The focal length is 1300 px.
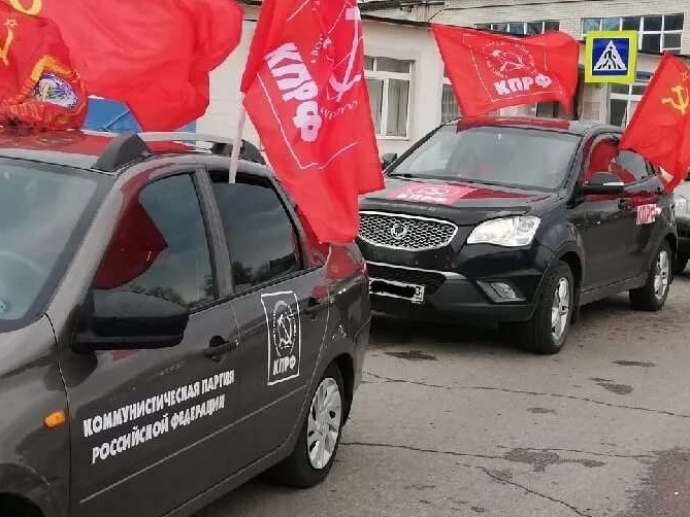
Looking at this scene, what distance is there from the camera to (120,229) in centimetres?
426

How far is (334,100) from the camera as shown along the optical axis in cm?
560

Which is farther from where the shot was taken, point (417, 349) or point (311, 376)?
point (417, 349)

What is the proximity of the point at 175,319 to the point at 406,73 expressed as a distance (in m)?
22.2

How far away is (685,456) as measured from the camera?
7079mm

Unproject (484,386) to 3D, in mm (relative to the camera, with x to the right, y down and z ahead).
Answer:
(928, 856, 8670)

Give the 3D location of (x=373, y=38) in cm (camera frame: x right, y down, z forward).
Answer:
(54, -411, 2439)

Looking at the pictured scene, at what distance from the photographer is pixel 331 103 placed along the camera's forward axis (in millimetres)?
5593

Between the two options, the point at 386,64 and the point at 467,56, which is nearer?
the point at 467,56

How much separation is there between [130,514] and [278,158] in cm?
181

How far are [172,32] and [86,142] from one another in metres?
3.24

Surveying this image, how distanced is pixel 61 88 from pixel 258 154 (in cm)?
171

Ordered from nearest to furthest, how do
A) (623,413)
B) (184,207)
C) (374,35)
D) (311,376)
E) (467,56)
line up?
(184,207)
(311,376)
(623,413)
(467,56)
(374,35)

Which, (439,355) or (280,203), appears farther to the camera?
(439,355)

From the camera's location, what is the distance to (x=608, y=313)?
40.8 ft

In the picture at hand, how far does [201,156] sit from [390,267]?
4.67 meters

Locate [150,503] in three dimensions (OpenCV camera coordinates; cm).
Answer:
(-65, 81, 432)

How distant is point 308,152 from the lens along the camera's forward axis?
5494 mm

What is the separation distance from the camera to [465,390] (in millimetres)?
8500

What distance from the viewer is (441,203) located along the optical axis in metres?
9.79

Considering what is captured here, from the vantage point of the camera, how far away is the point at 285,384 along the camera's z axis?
5.35 m

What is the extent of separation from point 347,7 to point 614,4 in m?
49.2

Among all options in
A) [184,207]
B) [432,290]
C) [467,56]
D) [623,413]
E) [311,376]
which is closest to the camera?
[184,207]
